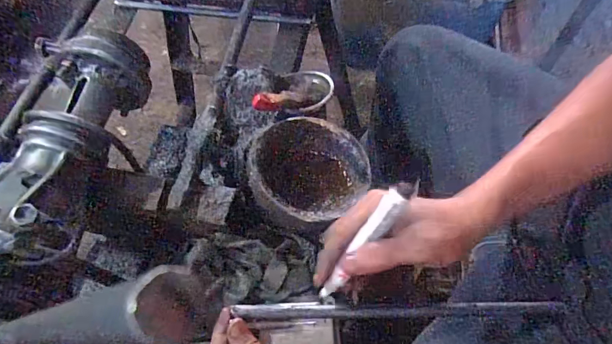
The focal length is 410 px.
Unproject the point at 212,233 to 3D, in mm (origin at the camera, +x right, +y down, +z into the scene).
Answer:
(-91, 60, 403)

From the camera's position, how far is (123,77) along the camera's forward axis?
40.9 centimetres

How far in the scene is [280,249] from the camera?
417 millimetres

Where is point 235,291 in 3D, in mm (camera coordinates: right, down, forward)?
(-68, 115, 397)

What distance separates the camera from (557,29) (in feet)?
3.919

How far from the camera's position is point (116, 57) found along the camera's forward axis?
39.7 centimetres

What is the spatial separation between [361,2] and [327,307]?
0.951m

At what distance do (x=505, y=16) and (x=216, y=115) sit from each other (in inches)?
40.75

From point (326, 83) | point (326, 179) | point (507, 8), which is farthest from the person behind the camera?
point (507, 8)

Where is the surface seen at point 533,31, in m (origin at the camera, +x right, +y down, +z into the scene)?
(0.658, -0.407, 1.197)

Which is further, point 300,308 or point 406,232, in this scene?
point 300,308

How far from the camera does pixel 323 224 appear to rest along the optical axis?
420 mm

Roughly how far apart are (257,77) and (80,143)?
200mm

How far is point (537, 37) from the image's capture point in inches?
47.73

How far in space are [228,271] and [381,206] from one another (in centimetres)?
17.1

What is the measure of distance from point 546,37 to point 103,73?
1247mm

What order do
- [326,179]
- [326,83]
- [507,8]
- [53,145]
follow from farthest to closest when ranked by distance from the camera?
[507,8] > [326,83] > [326,179] > [53,145]

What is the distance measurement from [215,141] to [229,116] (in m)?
0.036

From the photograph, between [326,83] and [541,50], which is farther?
[541,50]

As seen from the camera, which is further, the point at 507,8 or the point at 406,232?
the point at 507,8

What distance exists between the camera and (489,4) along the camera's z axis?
3.679 feet

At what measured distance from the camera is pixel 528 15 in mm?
1160

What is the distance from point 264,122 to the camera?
1.491 ft
